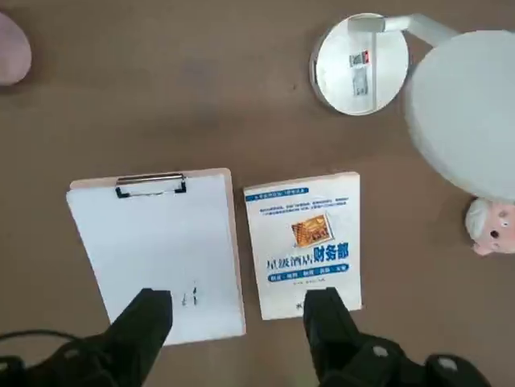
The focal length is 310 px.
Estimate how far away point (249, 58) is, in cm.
39.5
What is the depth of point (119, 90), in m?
0.393
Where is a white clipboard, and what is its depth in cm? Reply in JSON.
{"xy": [158, 231], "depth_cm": 45.9}
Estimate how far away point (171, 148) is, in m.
0.425
